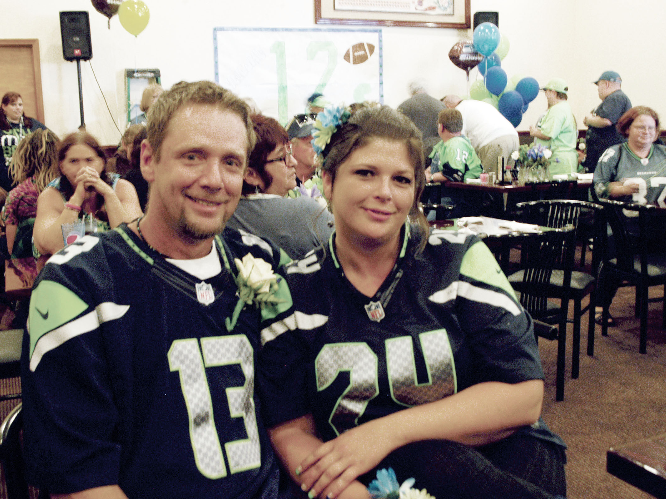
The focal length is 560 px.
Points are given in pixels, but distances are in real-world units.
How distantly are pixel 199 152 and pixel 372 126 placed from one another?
0.40m

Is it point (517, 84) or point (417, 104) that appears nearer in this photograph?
point (417, 104)

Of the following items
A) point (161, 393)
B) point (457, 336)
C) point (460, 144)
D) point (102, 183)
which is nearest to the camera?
point (161, 393)

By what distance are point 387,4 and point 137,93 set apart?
3713 mm

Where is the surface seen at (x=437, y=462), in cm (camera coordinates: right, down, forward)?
(20, 40, 105)

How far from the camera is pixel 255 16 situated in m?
7.54

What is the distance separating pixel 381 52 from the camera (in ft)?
26.6

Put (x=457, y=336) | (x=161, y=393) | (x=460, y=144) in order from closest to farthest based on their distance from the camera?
(x=161, y=393), (x=457, y=336), (x=460, y=144)

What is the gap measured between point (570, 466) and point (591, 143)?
5290mm

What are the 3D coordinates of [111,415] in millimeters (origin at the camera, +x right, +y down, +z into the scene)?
(-393, 294, 992)

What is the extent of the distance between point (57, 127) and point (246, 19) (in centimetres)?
281

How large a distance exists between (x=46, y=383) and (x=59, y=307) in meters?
0.13

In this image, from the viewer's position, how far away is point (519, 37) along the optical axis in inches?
341

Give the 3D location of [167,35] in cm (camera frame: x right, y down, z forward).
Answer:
(-214, -276, 723)

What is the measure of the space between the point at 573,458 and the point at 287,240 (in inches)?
58.3

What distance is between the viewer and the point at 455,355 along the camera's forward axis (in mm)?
1214

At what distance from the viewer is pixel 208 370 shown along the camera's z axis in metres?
1.07

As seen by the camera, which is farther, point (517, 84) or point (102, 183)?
point (517, 84)

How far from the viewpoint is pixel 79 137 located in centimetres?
260

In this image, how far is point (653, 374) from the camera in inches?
123

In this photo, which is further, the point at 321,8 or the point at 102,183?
the point at 321,8

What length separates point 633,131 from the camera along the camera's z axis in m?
4.29

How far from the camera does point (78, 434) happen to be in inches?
37.0
